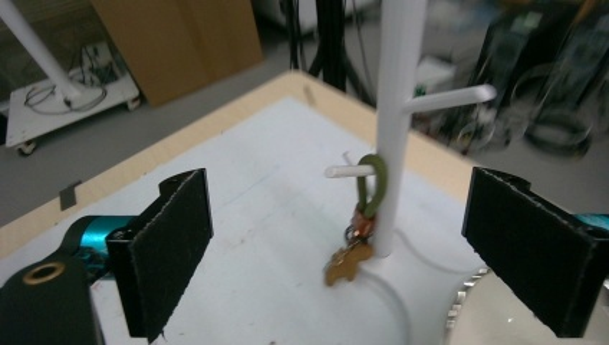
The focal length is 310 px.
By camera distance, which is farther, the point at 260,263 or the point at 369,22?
the point at 369,22

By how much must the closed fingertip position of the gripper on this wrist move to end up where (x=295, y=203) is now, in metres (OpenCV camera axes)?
(-0.020, 0.032, 0.268)

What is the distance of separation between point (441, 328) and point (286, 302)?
0.138m

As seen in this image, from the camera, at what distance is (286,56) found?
2.041 m

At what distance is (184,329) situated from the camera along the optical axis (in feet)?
0.966

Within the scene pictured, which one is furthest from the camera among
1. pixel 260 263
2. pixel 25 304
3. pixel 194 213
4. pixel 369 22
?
pixel 369 22

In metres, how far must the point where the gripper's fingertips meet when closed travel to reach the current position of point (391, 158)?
0.106

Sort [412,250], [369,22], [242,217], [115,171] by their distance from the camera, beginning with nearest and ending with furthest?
[412,250]
[242,217]
[115,171]
[369,22]

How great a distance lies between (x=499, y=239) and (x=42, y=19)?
262.4cm

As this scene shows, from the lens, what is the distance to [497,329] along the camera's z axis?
0.673 feet

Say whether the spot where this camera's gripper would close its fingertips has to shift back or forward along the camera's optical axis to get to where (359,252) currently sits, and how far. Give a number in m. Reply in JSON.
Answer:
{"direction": "forward", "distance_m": 0.183}

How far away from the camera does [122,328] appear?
30.3cm

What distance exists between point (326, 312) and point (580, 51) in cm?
152.1

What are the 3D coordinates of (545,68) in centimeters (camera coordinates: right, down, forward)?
(100.9, -43.4, 129.7)

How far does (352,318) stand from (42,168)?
74.33 inches

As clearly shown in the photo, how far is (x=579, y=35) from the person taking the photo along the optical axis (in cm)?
118.5

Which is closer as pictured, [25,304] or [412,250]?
[25,304]

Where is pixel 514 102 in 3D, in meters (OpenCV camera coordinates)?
(0.960, -0.315, 1.411)

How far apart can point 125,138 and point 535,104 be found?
6.597ft

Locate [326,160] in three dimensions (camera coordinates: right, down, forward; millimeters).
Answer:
(31, -16, 423)

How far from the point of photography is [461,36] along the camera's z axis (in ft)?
6.255

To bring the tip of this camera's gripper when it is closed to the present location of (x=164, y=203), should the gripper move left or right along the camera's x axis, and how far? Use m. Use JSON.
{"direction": "left", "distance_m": 0.042}

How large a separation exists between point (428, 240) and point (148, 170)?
40.3cm

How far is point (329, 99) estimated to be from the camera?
0.540m

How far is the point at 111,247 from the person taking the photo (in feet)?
0.199

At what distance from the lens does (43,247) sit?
0.381 metres

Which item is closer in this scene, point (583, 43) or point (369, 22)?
point (583, 43)
